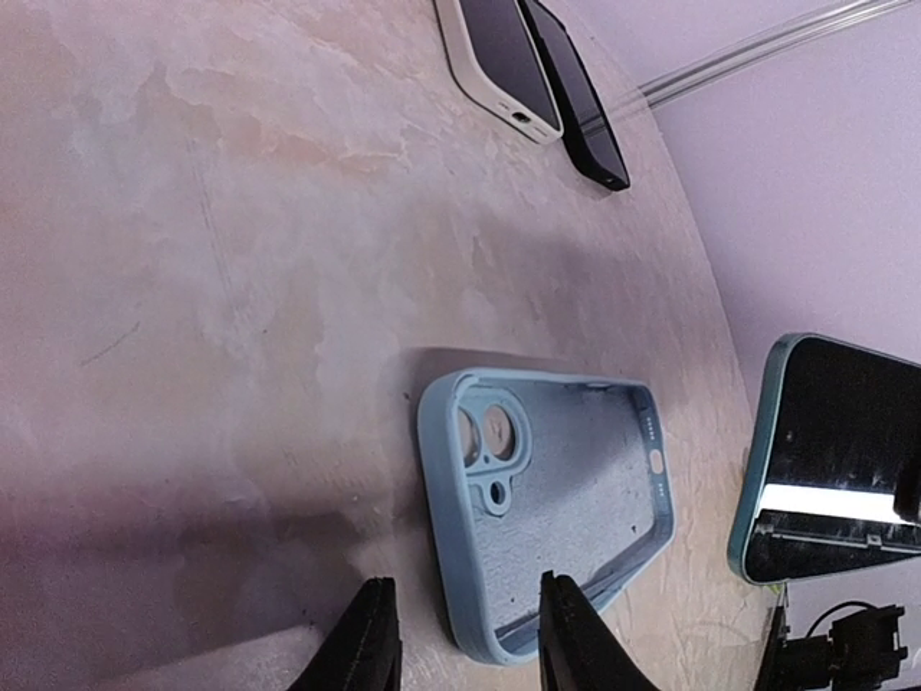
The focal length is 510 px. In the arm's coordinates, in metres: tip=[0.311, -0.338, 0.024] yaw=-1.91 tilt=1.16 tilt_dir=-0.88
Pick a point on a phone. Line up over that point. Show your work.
Phone: at (497, 68)
Where the gripper would land: (410, 596)
Offset right in the picture: about 0.026 m
Offset up in the picture: about 0.200 m
Picture right, in the arm's axes = (cos(yaw), sin(yaw)) = (cos(-1.91), sin(-1.91)) = (-0.333, -0.943)
Picture up, in the arm's axes = (-sin(yaw), cos(yaw)) = (0.943, -0.333)
Move = offset right * picture right + offset up * picture up = 0.026 * (-0.333, -0.943) + 0.200 * (0.943, -0.333) = (0.180, -0.091) m
Goal = tip + move = (0.311, -0.338) + (0.180, -0.091) = (0.491, -0.429) m
Length of the move = sqrt(0.180^2 + (-0.091)^2) = 0.202 m
Lined up to begin with (within 0.02 m)? 0.202 >= 0.02, so no
